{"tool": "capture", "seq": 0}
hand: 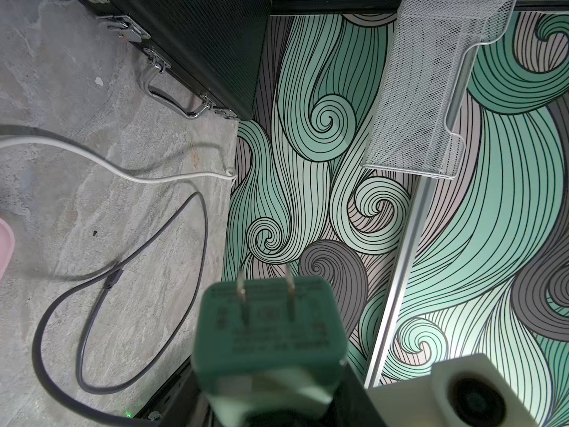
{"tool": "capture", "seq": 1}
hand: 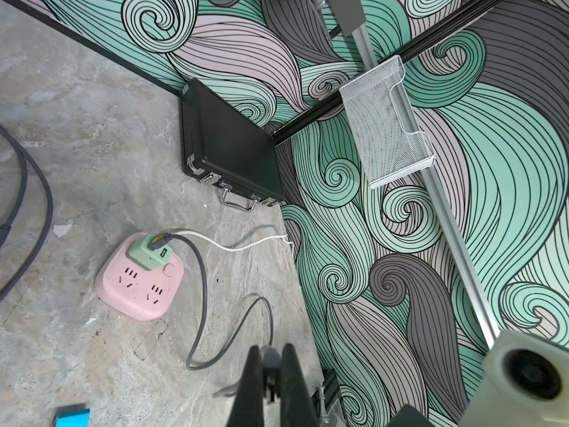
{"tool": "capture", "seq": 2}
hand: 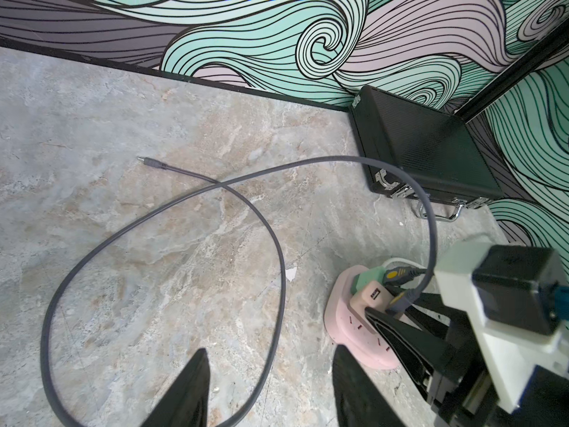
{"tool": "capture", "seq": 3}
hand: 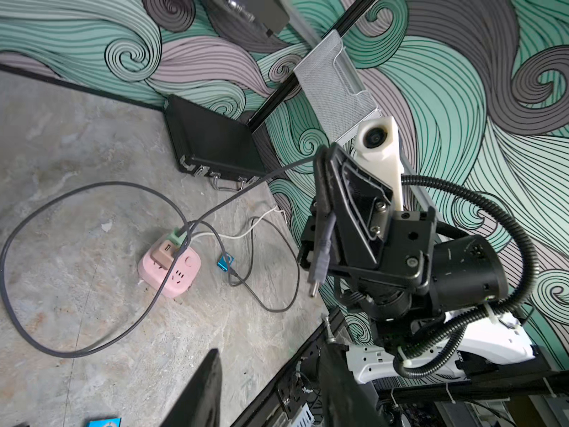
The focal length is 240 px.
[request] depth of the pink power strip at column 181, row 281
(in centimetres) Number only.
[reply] 44.5
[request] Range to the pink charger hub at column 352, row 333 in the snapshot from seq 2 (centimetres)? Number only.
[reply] 28.0
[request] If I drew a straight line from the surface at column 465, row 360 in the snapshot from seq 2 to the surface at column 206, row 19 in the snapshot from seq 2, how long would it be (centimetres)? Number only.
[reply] 48.2
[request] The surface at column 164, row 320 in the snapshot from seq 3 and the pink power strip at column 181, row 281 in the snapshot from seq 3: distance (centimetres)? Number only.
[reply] 6.7
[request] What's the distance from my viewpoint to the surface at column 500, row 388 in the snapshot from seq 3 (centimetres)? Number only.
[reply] 41.5
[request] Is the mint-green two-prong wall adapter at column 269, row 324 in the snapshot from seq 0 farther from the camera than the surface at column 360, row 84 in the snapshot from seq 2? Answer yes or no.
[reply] No.
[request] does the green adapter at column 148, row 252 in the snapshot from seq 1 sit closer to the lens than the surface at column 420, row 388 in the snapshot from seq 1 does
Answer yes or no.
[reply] Yes.
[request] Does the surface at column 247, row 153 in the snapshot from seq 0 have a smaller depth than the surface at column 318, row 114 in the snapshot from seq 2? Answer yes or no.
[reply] No.
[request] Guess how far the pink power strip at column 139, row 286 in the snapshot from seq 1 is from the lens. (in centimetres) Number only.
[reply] 31.2
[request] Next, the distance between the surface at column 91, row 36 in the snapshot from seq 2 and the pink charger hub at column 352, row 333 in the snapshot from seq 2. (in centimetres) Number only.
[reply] 51.7
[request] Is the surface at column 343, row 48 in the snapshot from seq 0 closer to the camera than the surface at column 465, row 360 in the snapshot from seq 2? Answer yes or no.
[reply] No.
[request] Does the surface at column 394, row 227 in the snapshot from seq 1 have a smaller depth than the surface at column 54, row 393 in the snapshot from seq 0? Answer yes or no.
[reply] No.
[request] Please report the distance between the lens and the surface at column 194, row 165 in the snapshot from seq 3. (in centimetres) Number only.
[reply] 59.9
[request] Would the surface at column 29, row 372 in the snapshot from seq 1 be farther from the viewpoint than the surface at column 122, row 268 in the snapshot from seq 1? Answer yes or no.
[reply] No.
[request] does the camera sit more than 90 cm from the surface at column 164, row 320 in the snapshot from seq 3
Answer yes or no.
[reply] No.
